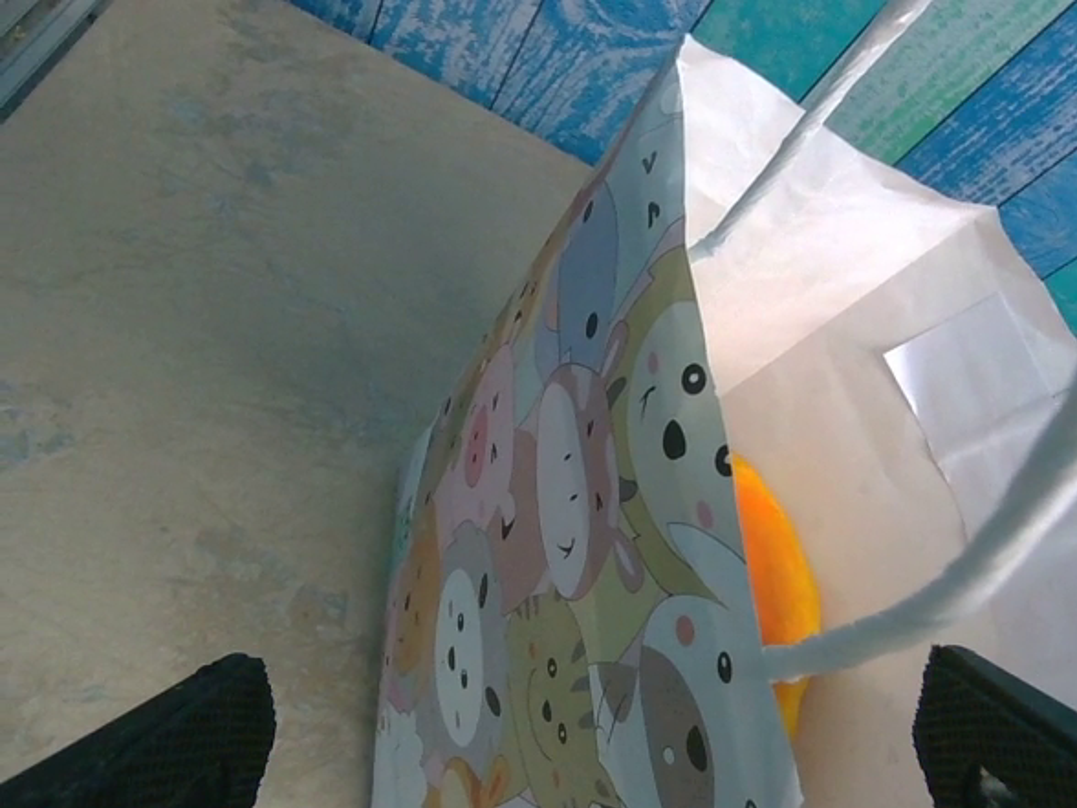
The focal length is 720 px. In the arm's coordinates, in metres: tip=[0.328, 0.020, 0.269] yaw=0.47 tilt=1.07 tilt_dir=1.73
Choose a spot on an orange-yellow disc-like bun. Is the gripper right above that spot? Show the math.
Orange-yellow disc-like bun: at (783, 585)
Spot straight below the gripper: (300, 796)
Error right in the picture ≈ 0.128 m
Error up in the picture ≈ 0.062 m
Picture right, in the arm's axes = (cos(yaw), sin(yaw)) = (cos(0.47), sin(0.47)) = (0.892, 0.453)
Picture up, in the arm's axes = (-sin(yaw), cos(yaw)) = (-0.453, 0.892)
Move = error right · picture right + error up · picture up = 0.128 · (0.892, 0.453) + 0.062 · (-0.453, 0.892) = (0.086, 0.113) m
Target = tip + move = (0.328, 0.020) + (0.086, 0.113) = (0.414, 0.133) m
Distance to move = √(0.086² + 0.113²) = 0.142 m
Lined up (within 0.02 m)? 0.142 ≥ 0.02, so no
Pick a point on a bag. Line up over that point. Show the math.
Bag: at (579, 719)
Spot straight below the gripper: (300, 796)
Error right in the picture ≈ 0.026 m
Error up in the picture ≈ 0.006 m
Picture right, in the arm's axes = (cos(yaw), sin(yaw)) = (cos(0.47), sin(0.47)) = (0.892, 0.453)
Picture up, in the arm's axes = (-sin(yaw), cos(yaw)) = (-0.453, 0.892)
Move = error right · picture right + error up · picture up = 0.026 · (0.892, 0.453) + 0.006 · (-0.453, 0.892) = (0.020, 0.017) m
Target = tip + move = (0.328, 0.020) + (0.020, 0.017) = (0.348, 0.037) m
Distance to move = √(0.020² + 0.017²) = 0.026 m
Lined up already (within 0.02 m)? 0.026 ≥ 0.02, so no
